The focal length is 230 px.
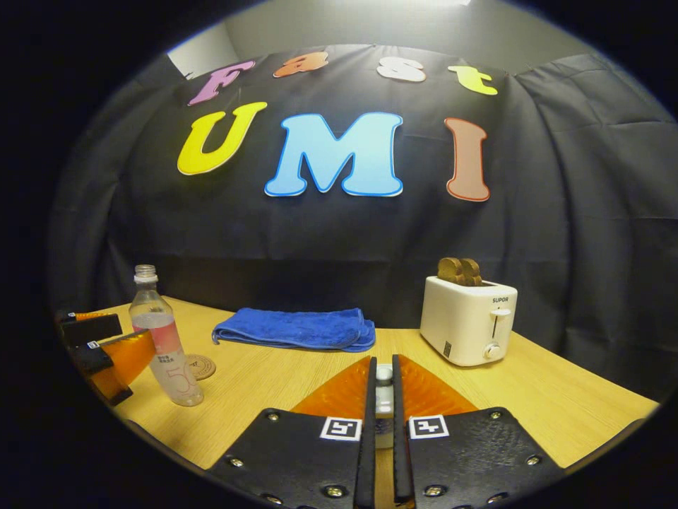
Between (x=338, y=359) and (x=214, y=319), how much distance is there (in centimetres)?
37.9

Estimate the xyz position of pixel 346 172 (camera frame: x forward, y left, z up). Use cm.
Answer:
(54.3, -1.2, 23.5)

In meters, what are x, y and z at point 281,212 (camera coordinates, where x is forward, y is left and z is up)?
(0.559, 0.150, 0.121)

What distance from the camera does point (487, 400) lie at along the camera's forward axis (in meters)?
0.20

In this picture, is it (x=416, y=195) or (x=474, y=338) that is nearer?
(x=474, y=338)

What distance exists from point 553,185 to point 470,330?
2.032ft

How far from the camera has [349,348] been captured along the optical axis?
42.6 centimetres

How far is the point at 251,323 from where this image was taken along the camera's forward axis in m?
0.48

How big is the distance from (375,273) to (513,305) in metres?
0.33

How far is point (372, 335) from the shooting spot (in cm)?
47.7

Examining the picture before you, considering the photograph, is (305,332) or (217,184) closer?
(305,332)

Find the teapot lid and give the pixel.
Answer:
(384, 392)

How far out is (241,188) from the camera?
56.4 centimetres

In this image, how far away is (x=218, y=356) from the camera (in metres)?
0.35

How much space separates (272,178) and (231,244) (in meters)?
0.23

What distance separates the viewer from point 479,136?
525 millimetres

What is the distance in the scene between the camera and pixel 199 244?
597 millimetres

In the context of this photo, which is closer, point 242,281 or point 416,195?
point 416,195
